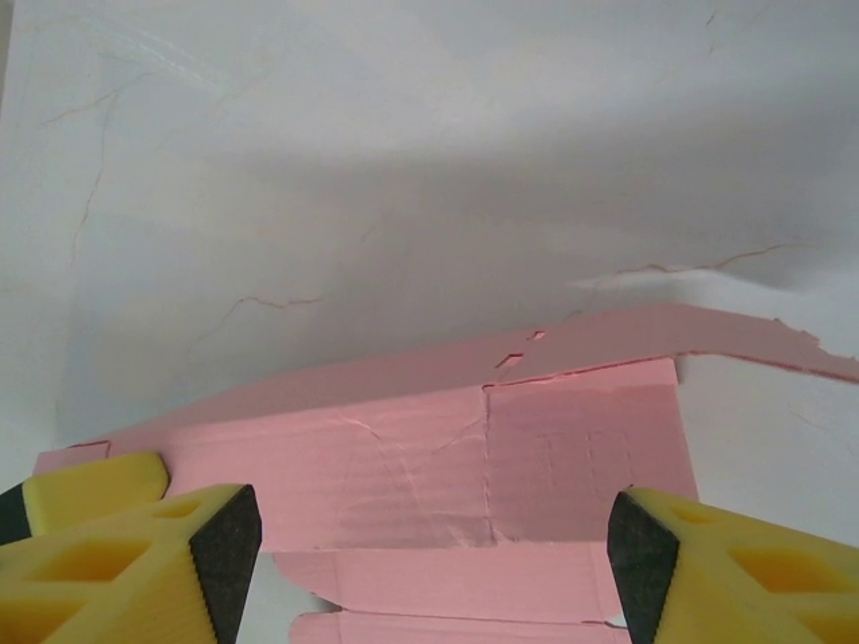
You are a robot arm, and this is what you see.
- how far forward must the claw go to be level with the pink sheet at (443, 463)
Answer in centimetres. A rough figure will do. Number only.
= 3
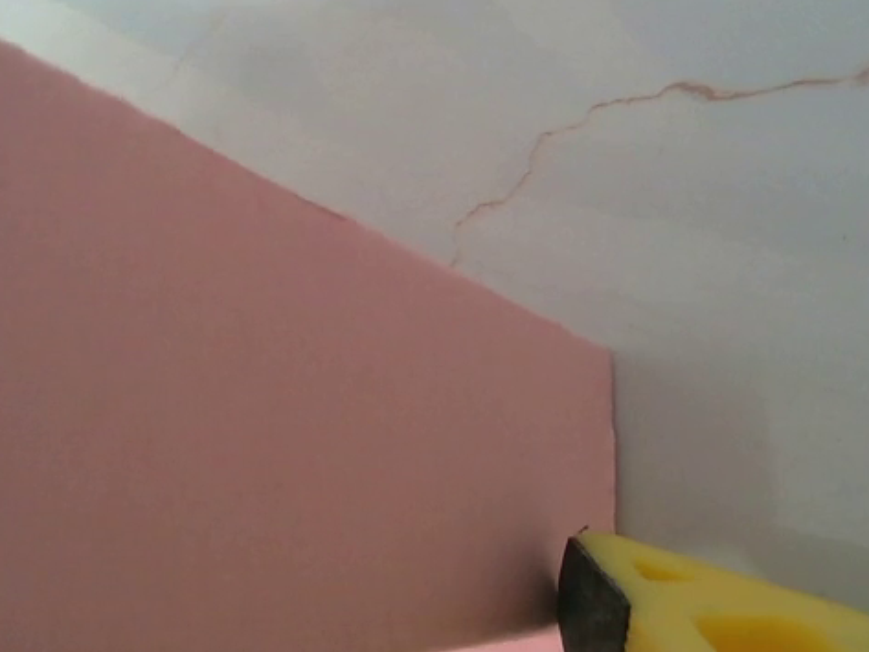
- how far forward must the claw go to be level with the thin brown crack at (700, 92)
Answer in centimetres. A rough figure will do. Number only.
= 5
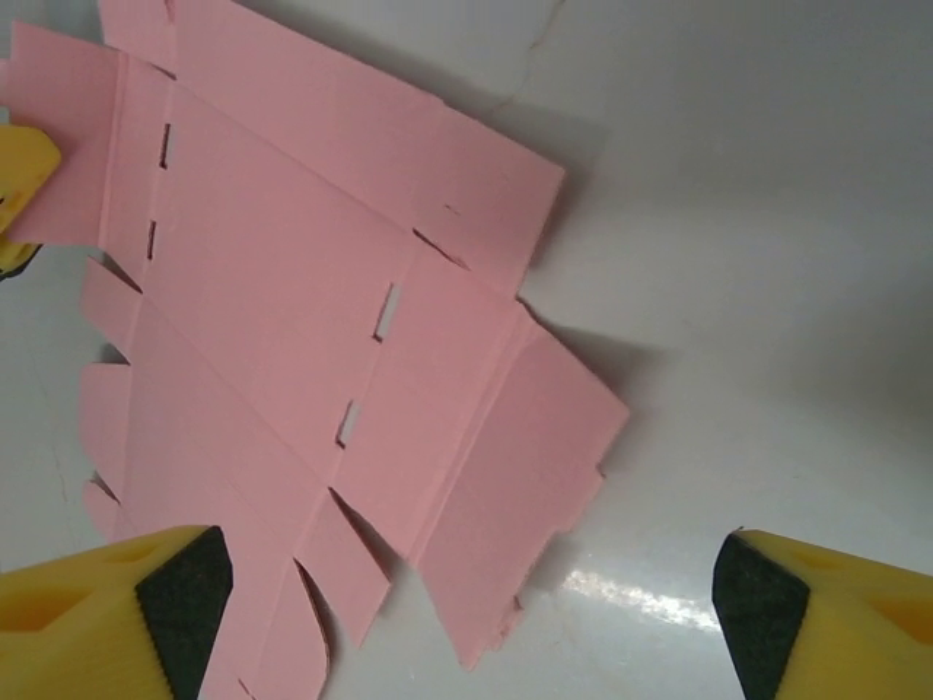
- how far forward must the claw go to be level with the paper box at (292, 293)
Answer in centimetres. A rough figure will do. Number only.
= 13
